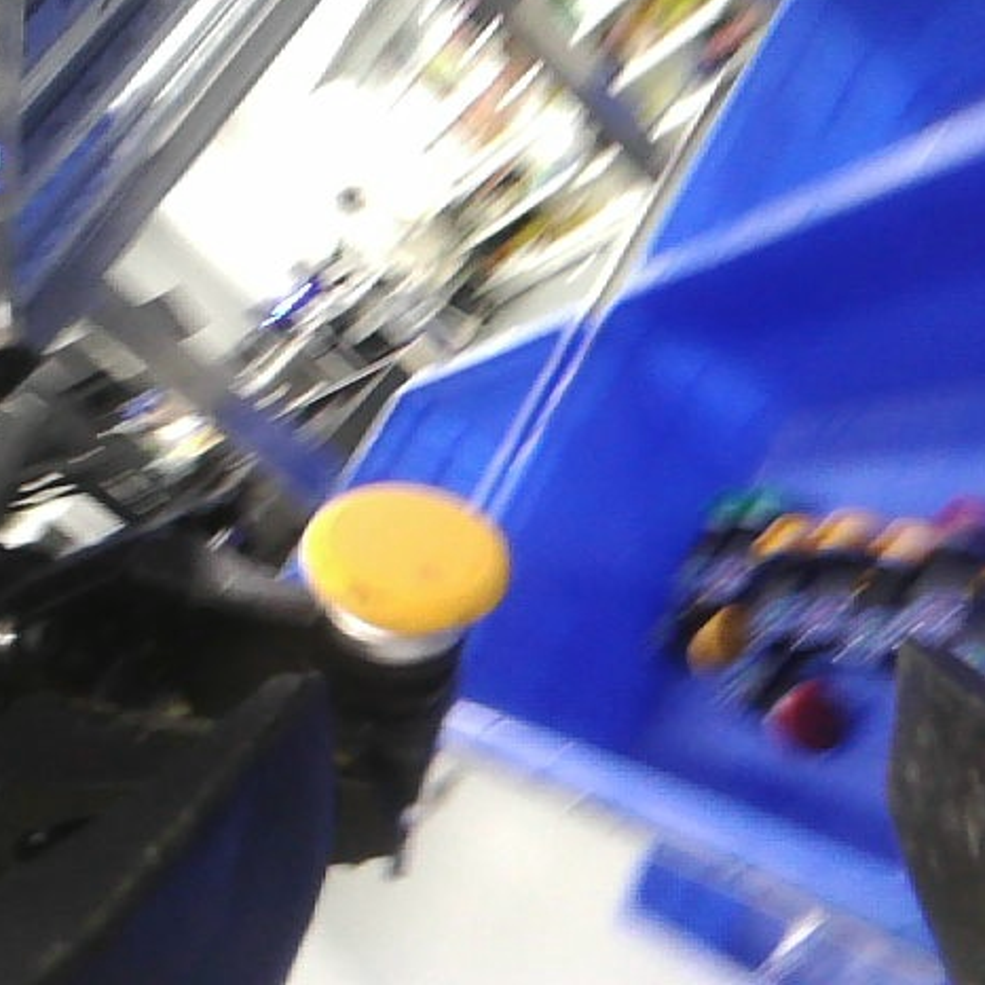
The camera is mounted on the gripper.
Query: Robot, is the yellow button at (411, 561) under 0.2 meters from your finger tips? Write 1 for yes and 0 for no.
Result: 1
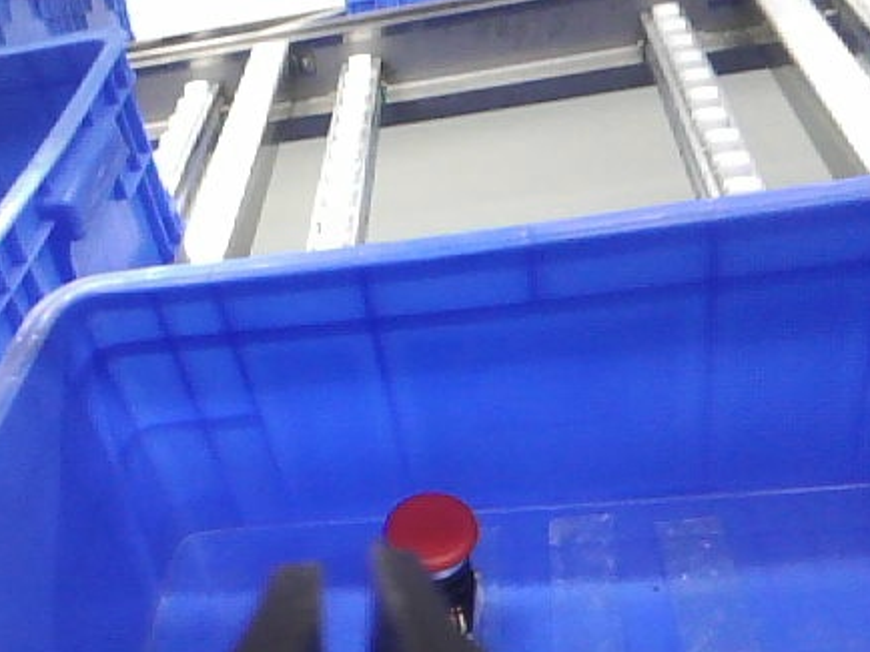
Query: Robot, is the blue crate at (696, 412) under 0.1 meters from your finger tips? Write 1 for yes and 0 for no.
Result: 0
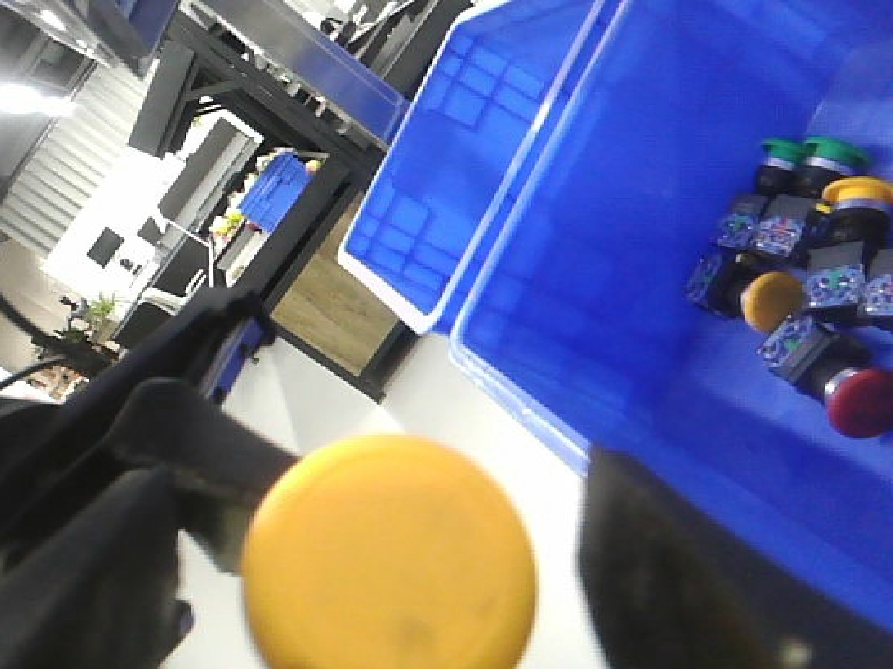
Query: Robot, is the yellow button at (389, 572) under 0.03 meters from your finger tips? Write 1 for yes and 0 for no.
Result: 1
